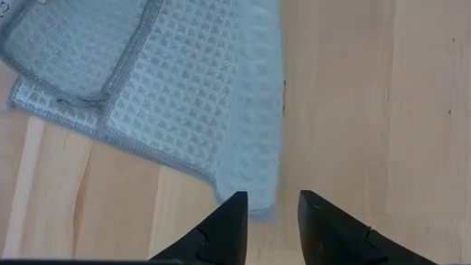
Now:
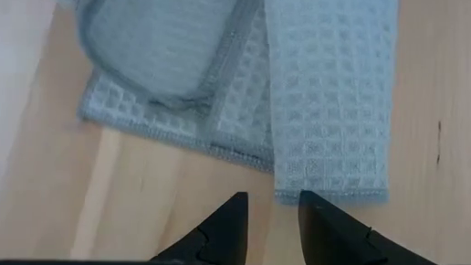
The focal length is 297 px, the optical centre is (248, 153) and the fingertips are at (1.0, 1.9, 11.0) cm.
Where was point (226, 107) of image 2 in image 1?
[115, 109]
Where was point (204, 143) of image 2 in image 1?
[101, 134]
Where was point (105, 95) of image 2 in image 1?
[30, 89]
